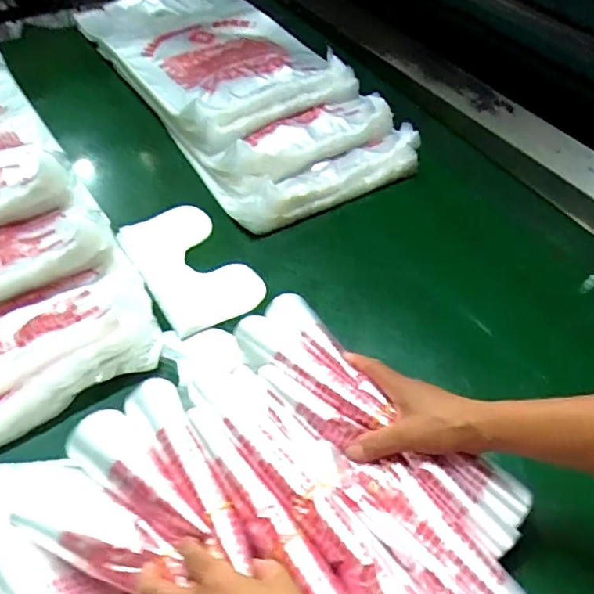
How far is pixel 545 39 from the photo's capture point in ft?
2.251

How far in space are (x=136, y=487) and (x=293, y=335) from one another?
0.191 metres

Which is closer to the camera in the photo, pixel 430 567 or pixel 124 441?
pixel 430 567

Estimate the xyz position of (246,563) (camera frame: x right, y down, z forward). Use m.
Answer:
(-0.036, 0.193, 0.403)

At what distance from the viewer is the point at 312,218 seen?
0.760m

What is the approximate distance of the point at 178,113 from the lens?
2.544 ft

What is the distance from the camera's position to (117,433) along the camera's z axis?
1.559ft

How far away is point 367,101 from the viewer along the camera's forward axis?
2.671ft

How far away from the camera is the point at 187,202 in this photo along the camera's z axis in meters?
0.739

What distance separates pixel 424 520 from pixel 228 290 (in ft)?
1.116

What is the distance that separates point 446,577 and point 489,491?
7.9 centimetres

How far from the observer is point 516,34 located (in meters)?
0.708

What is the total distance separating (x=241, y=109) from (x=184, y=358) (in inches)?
15.06

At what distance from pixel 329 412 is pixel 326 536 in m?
0.105

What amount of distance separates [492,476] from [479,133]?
522 mm

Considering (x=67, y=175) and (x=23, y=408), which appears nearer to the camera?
(x=23, y=408)

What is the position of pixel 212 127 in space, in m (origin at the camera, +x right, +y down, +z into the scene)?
(-0.115, -0.231, 0.741)

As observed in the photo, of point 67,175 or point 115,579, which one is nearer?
point 115,579

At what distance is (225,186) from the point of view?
29.34 inches

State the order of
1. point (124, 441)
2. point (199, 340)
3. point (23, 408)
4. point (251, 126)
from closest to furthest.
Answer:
point (124, 441) → point (23, 408) → point (199, 340) → point (251, 126)

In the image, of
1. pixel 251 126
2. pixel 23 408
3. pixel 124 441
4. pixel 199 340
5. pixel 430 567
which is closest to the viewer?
pixel 430 567

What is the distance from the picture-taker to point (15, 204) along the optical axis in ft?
2.156

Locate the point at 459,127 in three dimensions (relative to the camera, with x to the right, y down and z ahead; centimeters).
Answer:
(24.3, -25.3, 80.1)
